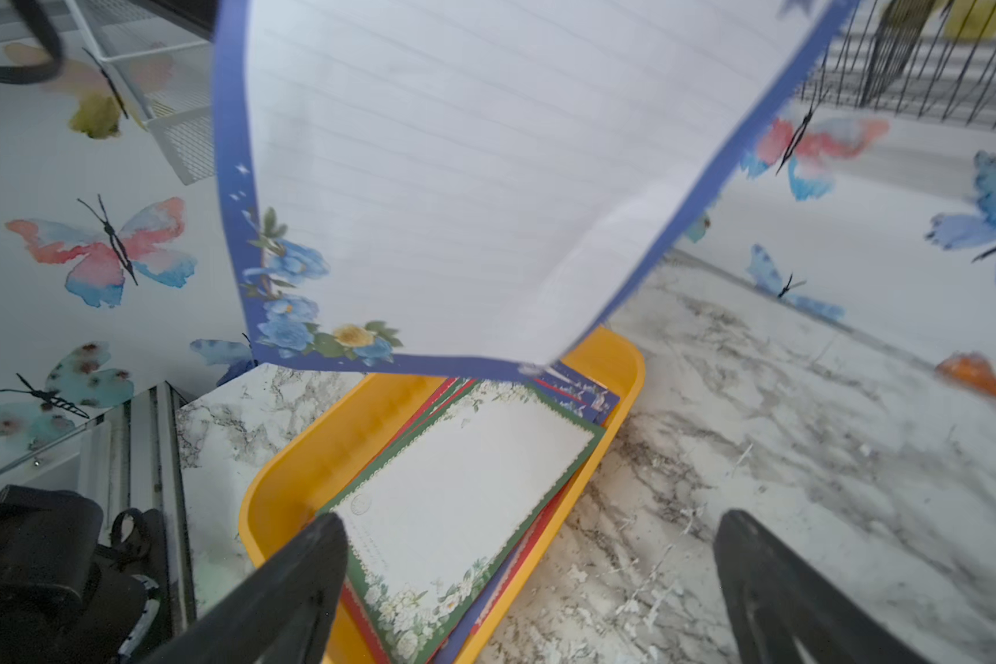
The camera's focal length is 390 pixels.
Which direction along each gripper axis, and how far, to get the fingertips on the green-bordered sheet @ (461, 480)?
left 6.3 centimeters, down 23.0 centimeters, forward 22.1 centimeters
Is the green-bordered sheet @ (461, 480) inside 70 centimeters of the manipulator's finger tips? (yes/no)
yes
